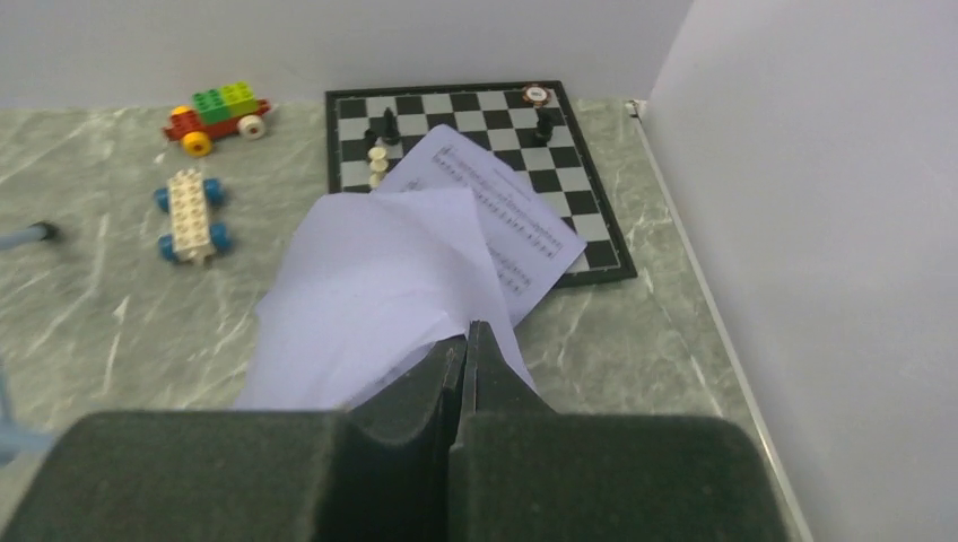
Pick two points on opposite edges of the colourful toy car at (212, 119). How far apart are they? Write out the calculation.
Real size ≈ 12.1 cm
Edges: (165, 135), (268, 102)
Size in pixels = √((268 − 165)² + (135 − 102)²) = 108 px
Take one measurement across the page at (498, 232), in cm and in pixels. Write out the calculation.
Real size ≈ 20.7 cm
Edges: (413, 149), (552, 284)
Size in pixels = √((552 − 413)² + (284 − 149)²) = 194 px
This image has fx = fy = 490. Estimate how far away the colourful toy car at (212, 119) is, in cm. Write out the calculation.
Distance from the camera = focal length × real size ÷ size in pixels = 490 × 12.1 ÷ 108 = 54.9 cm
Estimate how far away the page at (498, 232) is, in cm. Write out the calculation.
Distance from the camera = focal length × real size ÷ size in pixels = 490 × 20.7 ÷ 194 = 52.3 cm
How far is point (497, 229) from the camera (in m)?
0.522
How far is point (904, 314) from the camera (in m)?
0.362
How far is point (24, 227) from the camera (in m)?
0.502
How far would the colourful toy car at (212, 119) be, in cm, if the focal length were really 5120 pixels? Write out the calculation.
Distance from the camera = focal length × real size ÷ size in pixels = 5120 × 12.1 ÷ 108 = 573.6 cm
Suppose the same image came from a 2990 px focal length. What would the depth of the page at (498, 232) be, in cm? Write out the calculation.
Distance from the camera = focal length × real size ÷ size in pixels = 2990 × 20.7 ÷ 194 = 319.0 cm
